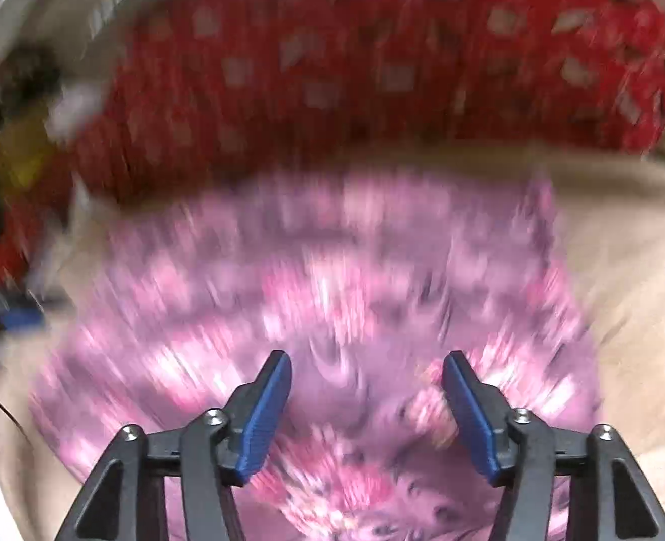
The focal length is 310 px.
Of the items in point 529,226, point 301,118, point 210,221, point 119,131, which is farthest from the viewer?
point 119,131

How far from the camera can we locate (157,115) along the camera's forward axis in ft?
1.159

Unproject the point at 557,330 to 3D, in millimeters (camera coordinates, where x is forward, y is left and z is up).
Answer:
(127, -115, -31)

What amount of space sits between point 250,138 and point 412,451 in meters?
0.374

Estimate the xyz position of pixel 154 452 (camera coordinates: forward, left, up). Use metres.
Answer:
(0.065, 0.051, -0.050)

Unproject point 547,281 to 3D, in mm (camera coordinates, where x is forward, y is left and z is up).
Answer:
(146, -122, -6)

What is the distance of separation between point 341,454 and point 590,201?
0.798ft

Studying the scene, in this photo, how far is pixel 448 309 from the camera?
161 millimetres

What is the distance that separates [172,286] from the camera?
0.244 m

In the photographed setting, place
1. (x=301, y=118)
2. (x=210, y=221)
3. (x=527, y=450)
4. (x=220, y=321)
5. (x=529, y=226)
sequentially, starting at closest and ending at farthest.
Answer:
(x=527, y=450) < (x=529, y=226) < (x=220, y=321) < (x=210, y=221) < (x=301, y=118)

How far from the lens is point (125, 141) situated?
0.396m

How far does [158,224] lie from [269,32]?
0.819 ft

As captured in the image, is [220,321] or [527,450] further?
[220,321]

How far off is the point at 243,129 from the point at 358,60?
167 millimetres

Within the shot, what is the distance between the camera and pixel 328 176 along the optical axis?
0.909 feet

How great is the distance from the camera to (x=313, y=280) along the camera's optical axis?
0.661 feet

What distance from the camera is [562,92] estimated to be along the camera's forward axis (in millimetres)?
219

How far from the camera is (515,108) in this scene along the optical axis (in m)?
0.254

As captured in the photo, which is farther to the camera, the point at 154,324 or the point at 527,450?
the point at 154,324

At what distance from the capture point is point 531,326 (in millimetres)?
135

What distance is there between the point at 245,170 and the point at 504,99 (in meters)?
0.336

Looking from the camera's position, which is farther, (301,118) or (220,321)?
(301,118)

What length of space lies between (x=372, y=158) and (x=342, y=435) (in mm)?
241
